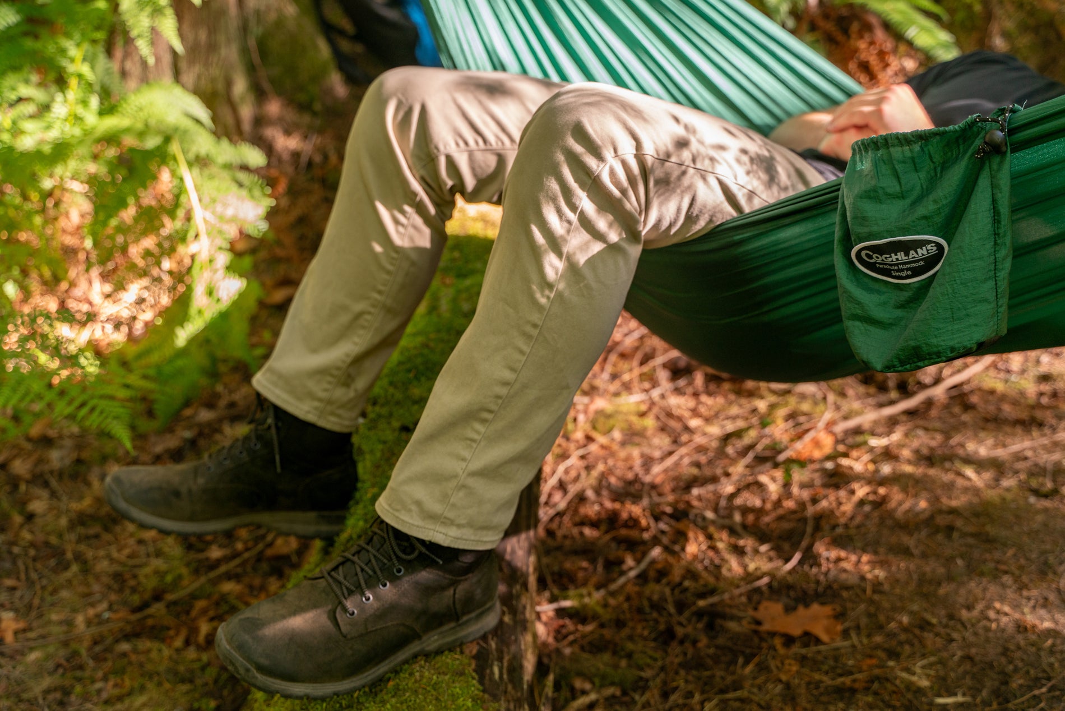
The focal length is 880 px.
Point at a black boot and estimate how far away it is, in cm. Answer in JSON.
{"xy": [363, 616], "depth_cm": 89.4}
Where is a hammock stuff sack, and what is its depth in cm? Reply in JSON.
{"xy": [925, 243], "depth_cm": 70.6}
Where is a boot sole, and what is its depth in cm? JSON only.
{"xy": [370, 675], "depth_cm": 89.9}
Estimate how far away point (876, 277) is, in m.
0.733
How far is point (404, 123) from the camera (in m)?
0.984
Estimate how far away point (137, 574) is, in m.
1.252
